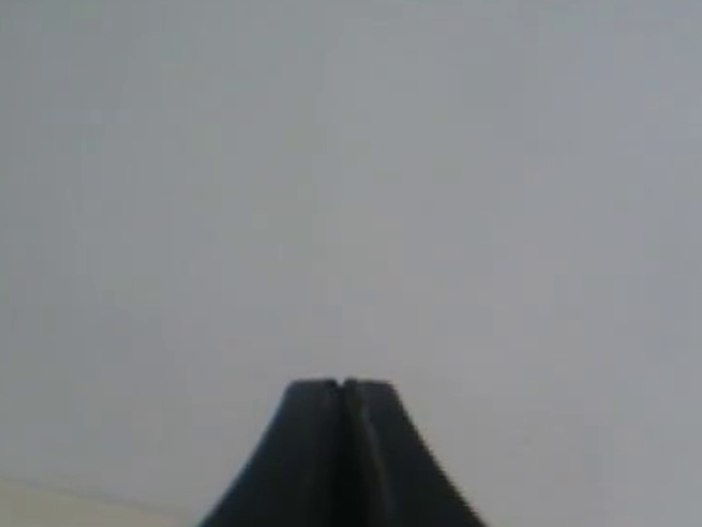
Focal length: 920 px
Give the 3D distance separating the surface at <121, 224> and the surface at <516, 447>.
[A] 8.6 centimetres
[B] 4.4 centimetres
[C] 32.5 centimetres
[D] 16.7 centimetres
[C]
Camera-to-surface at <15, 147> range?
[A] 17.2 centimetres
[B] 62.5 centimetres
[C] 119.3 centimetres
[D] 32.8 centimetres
[B]
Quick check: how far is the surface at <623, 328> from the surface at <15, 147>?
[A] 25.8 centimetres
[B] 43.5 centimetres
[B]
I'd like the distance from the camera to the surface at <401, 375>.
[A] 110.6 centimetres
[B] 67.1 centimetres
[B]
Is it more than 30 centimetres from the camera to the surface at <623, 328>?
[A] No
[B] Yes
[B]
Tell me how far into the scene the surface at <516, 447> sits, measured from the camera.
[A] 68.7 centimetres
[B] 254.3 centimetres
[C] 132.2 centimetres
[A]
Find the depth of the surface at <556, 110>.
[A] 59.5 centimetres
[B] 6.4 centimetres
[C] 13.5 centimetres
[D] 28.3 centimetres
[A]
